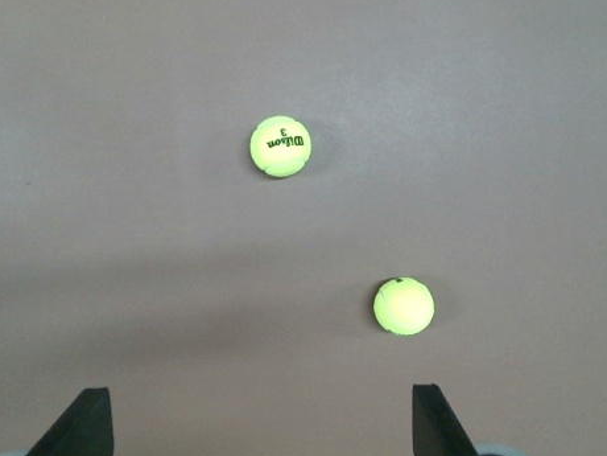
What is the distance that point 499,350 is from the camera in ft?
2.126

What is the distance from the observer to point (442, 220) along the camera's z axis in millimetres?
626

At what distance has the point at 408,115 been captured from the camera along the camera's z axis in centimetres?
61.1

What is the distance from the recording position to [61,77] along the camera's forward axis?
1.954ft

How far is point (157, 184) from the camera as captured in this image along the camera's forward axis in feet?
2.011

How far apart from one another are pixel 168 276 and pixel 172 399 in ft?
0.514

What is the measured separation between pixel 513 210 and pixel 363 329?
0.772 feet

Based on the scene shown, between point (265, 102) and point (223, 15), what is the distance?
0.372ft

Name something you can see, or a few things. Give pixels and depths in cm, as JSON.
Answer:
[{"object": "printed logo", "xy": [281, 147], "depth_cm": 55.0}]

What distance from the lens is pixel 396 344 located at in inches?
25.34

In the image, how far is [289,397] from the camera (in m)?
0.648

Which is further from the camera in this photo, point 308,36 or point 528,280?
point 528,280

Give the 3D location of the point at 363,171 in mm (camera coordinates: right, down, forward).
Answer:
(72, -69, 617)

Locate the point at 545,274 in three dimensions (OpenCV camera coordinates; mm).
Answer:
(300, 57, 637)

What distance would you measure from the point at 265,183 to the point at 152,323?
22.3cm

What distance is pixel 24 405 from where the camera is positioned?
2.102 ft

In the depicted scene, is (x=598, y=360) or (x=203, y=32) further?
(x=598, y=360)
